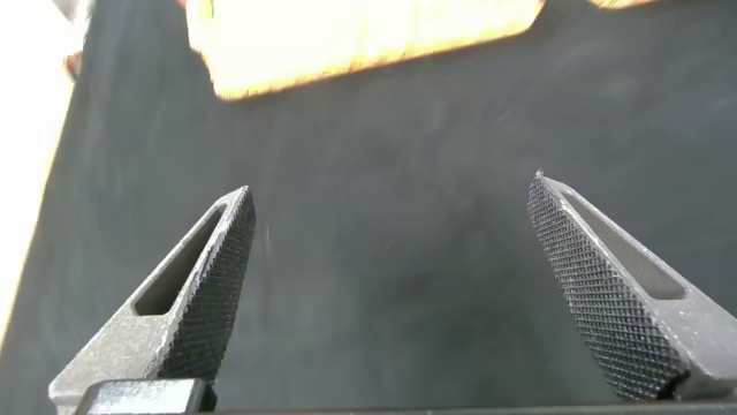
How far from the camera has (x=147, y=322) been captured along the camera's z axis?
0.073 meters

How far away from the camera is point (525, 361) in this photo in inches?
10.13

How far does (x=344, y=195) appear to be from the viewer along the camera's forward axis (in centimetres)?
34.5

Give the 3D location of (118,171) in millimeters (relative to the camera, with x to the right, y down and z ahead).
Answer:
(-255, -37, 387)

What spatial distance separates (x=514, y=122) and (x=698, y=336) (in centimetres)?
33.9

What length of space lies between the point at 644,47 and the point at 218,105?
489mm

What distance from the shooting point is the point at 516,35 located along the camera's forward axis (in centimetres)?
44.9

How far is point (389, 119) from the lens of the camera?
0.392 m

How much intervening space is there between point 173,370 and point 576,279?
9.8cm

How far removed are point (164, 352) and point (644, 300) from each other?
0.094 meters

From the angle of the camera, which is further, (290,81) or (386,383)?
(290,81)

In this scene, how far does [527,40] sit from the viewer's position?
440 millimetres

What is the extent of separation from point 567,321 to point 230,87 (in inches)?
15.68

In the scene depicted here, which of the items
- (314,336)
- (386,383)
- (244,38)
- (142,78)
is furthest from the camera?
(142,78)

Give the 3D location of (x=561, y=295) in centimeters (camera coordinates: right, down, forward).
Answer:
(15.1, 6.8, 27.9)

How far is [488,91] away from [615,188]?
0.517 ft

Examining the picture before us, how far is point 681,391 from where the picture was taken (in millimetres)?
65

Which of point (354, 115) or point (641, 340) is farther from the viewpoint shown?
point (354, 115)

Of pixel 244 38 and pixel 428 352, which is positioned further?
pixel 244 38

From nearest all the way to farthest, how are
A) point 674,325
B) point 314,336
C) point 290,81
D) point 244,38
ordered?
1. point 674,325
2. point 314,336
3. point 244,38
4. point 290,81

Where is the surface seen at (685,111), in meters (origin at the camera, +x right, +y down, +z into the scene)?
(0.320, -0.093, 0.363)

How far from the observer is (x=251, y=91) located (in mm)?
429

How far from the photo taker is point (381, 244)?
0.315 m
